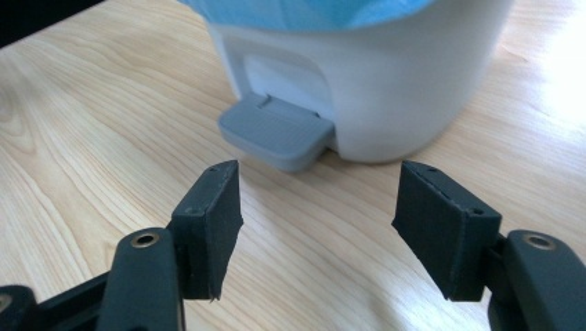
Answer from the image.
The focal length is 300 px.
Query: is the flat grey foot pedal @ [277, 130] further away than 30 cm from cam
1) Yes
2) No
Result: 2
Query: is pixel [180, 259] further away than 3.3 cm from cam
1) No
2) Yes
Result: 2
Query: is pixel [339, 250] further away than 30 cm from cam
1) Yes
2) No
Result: 2
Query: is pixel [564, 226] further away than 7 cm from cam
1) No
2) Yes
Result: 2
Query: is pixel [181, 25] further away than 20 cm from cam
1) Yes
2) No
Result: 1
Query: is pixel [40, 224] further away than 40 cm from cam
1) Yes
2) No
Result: 2
